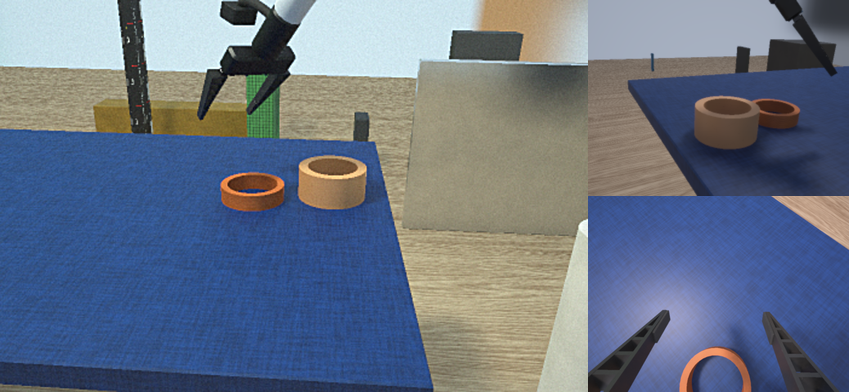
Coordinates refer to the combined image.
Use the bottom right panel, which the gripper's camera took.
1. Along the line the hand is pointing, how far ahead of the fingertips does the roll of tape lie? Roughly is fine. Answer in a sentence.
Depth-wise, along the approach, the roll of tape lies in front of the fingers by 0.04 m.
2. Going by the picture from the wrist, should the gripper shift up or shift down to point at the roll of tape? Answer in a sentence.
In the wrist camera image, pointing straight at the roll of tape requires the gripper to move down.
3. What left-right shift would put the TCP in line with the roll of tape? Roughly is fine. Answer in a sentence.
Measured sideways from the fingers, the position of the roll of tape is 0.01 m to the left.
